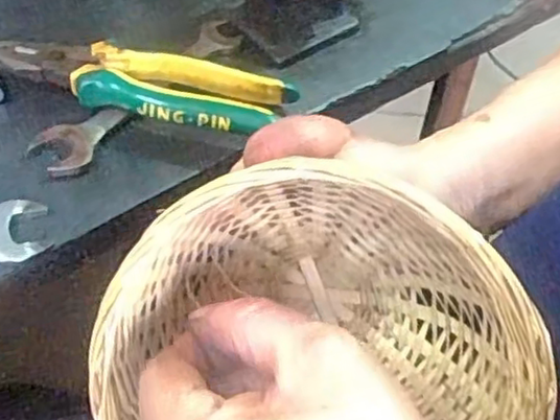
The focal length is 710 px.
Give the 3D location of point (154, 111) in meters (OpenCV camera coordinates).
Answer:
(-0.073, -0.057, 0.404)

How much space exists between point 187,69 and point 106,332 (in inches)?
9.64

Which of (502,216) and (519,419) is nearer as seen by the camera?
(519,419)

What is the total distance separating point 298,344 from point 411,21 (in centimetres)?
39.2

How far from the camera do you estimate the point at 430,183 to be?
281 millimetres

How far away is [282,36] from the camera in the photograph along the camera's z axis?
1.613ft

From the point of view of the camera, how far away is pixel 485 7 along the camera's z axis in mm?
572

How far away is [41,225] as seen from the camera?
1.186 feet

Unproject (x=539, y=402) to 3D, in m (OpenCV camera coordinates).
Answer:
(0.081, 0.060, 0.230)

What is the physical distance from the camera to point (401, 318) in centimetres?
29.9

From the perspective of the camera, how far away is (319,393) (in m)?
0.20

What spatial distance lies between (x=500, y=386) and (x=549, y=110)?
0.13 metres

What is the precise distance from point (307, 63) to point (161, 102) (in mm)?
124

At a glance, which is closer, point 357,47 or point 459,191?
point 459,191

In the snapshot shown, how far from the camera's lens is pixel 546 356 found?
22.4 centimetres

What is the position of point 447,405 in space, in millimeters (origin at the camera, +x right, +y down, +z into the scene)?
(63, 73, 276)

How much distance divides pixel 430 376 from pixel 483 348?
0.096ft

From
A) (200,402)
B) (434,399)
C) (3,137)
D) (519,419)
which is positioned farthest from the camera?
(3,137)

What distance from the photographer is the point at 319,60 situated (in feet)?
1.59

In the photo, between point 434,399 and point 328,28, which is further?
point 328,28

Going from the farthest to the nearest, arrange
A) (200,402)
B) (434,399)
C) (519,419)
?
(434,399), (519,419), (200,402)

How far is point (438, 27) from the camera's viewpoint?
0.54 metres

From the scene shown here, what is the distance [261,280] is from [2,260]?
0.446ft
